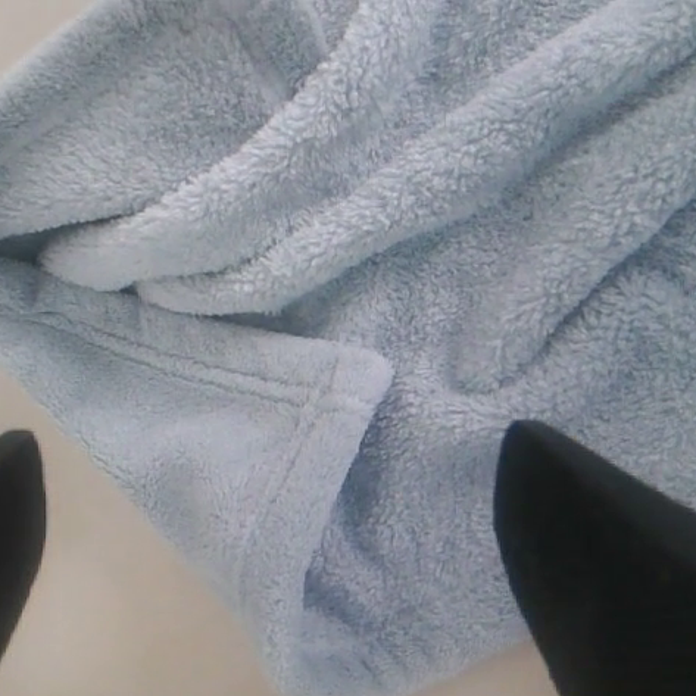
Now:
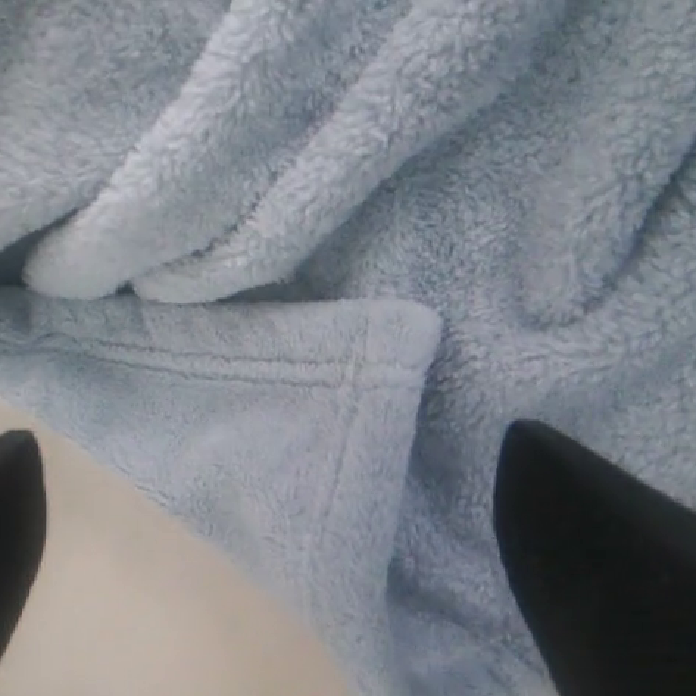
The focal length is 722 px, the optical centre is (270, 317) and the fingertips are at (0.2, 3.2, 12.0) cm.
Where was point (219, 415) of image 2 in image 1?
[188, 411]
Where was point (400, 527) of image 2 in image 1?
[325, 525]
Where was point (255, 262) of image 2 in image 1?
[258, 291]
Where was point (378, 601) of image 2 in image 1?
[301, 575]
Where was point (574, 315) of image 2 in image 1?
[492, 387]
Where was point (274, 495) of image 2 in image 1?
[228, 482]
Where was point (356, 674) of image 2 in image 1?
[268, 631]
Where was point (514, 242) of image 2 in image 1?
[459, 324]
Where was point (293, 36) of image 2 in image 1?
[337, 132]
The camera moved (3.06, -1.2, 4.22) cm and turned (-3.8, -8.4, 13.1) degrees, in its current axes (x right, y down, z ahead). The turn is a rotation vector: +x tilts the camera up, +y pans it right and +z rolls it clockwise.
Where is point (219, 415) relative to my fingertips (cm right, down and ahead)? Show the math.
In image 1: (188, 411)
Lens distortion: small
Without the rotation = (188, 411) rotated by (3.8, 8.4, -13.1) degrees = (311, 367)
Parallax in x = 311 - 219 = 92 px
Pixels from centre = 311 - 270 = 41 px
Depth = (focal length * move right - pixels from centre * move ahead) / parallax = (722 * 3.06 - 41 * 4.22) / 92 = (2209.32 - 173.02) / 92 = 2036.3 / 92 = 22.1 cm
Right of the camera = (x - centre x) * depth / focal length = (219 - 270) * 22.1 / 722 = -1.6 cm
Down from the camera = (y - centre y) * depth / focal length = (415 - 317) * 22.1 / 722 = 3.0 cm
Offset = (right, down, depth) - fingertips = (-1.6, 3.0, 22.1) - (0.2, 3.2, 12.0) = (-1.8, -0.2, 10.1) cm
Would closing now pinch that exact spot? no
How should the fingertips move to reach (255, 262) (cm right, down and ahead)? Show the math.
In image 1: (258, 291)
Lens distortion: small
Without the rotation = (258, 291) rotated by (3.8, 8.4, -13.1) degrees = (352, 234)
Parallax in x = 352 - 255 = 97 px
Pixels from centre = 352 - 270 = 82 px
Depth = (focal length * move right - pixels from centre * move ahead) / parallax = (722 * 3.06 - 82 * 4.22) / 97 = (2209.32 - 346.04) / 97 = 1863.28 / 97 = 19.2 cm
Right of the camera = (x - centre x) * depth / focal length = (255 - 270) * 19.2 / 722 = -0.4 cm
Down from the camera = (y - centre y) * depth / focal length = (262 - 317) * 19.2 / 722 = -1.5 cm
Offset = (right, down, depth) - fingertips = (-0.4, -1.5, 19.2) - (0.2, 3.2, 12.0) = (-0.6, -4.7, 7.2) cm
Would closing now pinch that exact spot? no
